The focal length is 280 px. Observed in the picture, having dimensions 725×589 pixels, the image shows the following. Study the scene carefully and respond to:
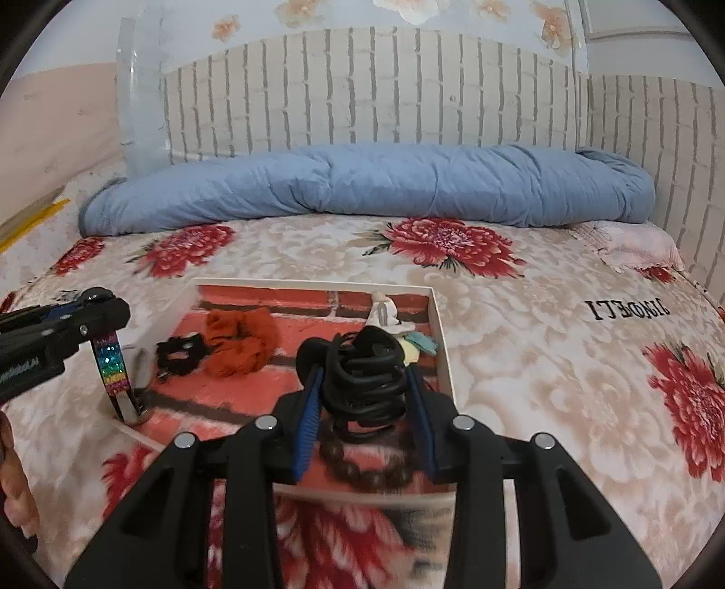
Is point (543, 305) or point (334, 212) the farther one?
point (334, 212)

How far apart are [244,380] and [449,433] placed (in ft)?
0.767

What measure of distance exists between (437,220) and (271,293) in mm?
430

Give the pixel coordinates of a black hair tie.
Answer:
(181, 354)

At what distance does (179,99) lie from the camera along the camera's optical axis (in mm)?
763

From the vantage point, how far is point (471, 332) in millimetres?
298

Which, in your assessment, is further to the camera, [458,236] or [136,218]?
[136,218]

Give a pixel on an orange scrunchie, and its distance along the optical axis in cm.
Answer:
(236, 340), 25.7 cm

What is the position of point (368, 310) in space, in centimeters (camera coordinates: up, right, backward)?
(-1.6, 0.6, -34.1)

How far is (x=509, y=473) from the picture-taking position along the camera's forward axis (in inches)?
2.31

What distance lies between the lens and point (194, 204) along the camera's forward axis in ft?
1.996

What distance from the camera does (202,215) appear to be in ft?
2.036

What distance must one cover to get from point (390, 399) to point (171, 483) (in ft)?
0.256

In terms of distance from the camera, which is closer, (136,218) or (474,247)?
(474,247)

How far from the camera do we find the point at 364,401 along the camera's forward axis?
10.0 centimetres

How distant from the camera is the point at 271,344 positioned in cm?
26.7

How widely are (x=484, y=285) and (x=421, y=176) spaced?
0.340 m

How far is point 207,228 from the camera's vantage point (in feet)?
2.014

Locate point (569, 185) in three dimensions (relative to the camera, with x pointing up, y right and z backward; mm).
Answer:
(282, 519, -518)
